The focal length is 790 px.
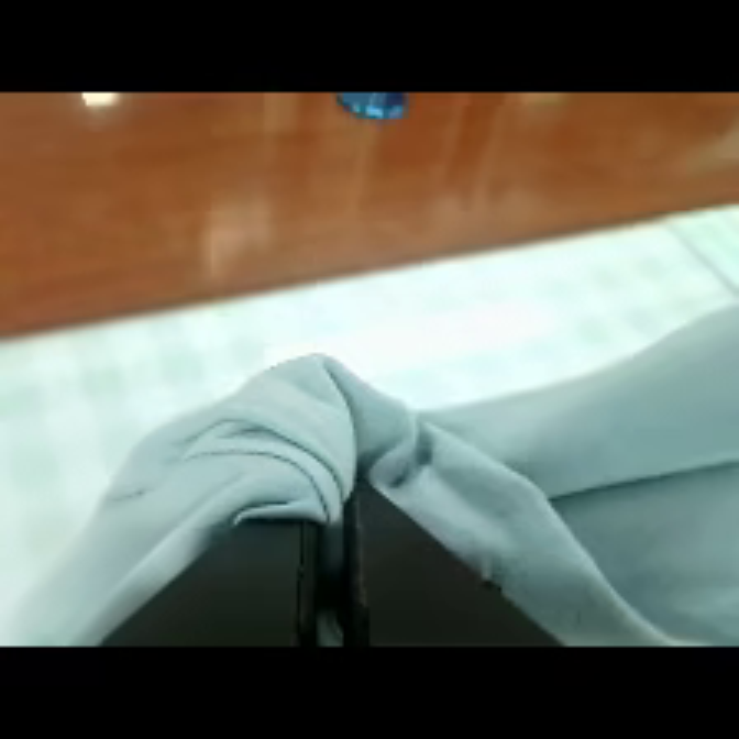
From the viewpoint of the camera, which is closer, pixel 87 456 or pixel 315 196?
pixel 87 456

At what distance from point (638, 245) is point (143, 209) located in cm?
60.7

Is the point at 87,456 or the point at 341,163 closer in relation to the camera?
the point at 87,456

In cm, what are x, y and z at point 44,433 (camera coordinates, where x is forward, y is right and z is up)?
(70.7, -26.7, -4.6)

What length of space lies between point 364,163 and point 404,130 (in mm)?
102

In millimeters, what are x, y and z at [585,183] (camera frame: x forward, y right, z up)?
(1071, 326, 270)

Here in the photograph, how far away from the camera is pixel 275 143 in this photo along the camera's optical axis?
1.021 meters

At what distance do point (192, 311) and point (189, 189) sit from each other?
197mm

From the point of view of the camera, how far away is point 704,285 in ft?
3.169

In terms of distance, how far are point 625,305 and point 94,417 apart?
600mm

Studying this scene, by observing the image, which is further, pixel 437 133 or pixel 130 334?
pixel 437 133

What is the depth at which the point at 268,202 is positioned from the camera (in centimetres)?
94.2

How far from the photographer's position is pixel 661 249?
39.46 inches

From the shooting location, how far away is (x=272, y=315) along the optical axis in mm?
829

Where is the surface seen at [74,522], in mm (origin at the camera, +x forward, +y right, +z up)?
(654, -223, -116)

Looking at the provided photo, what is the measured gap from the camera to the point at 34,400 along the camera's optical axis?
72.4 centimetres

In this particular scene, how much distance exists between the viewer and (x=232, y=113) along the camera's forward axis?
1.051 metres

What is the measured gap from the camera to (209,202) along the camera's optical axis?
926 millimetres

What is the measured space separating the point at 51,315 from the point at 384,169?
463 mm

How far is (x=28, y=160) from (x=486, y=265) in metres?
0.549

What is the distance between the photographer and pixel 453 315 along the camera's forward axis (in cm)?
86.8
